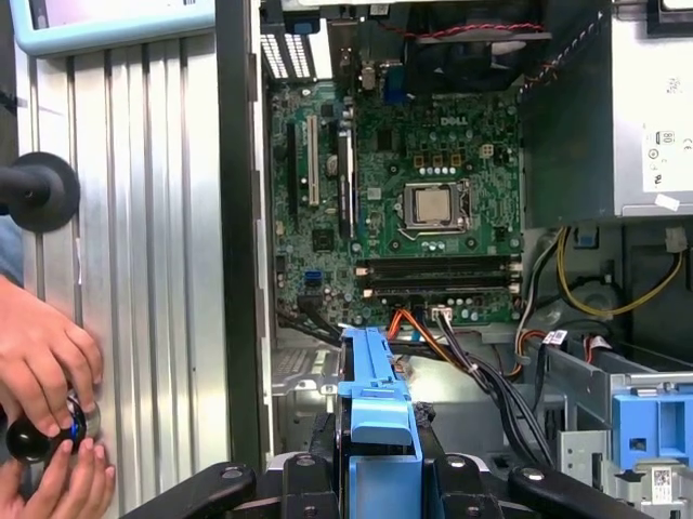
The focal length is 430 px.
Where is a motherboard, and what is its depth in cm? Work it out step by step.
Position in the image: (397, 208)
Edge pixels: (274, 203), (521, 203)
Span in pixels = 521 - 274 = 247 px
Actual span ≈ 24.4 cm
Depth = focal length · actual span / span in pixels = 430 · 24.4 / 247 = 42.5 cm
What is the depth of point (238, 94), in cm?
26.8
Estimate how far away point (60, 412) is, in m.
0.41
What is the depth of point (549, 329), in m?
0.43
